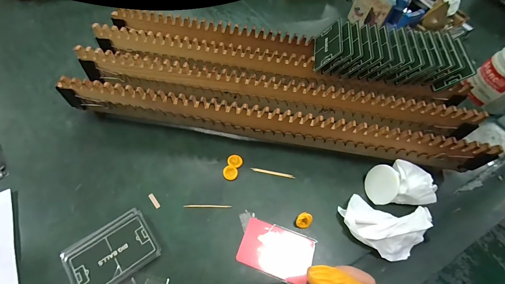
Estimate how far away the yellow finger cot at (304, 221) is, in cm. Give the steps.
Edges: (295, 220), (312, 220)
Real size ≈ 2.2 cm
Size in the image = 312 - 295 = 17 px
Focal length ≈ 240 px
Depth = focal length × real size / size in the image = 240 × 2.2 / 17 = 31.1 cm
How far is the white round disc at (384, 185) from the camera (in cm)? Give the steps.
Edges: (382, 164), (382, 205)
Real size ≈ 5.5 cm
Size in the image = 205 - 164 = 41 px
Depth = focal length × real size / size in the image = 240 × 5.5 / 41 = 32.2 cm
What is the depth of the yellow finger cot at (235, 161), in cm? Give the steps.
Edges: (226, 161), (243, 161)
Real size ≈ 2.4 cm
Size in the image = 243 - 226 = 17 px
Depth = focal length × real size / size in the image = 240 × 2.4 / 17 = 33.9 cm
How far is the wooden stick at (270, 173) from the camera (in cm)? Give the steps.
Edges: (250, 168), (295, 177)
Real size ≈ 6.5 cm
Size in the image = √((295 - 250)² + (177 - 168)²) = 46 px
Depth = focal length × real size / size in the image = 240 × 6.5 / 46 = 33.9 cm
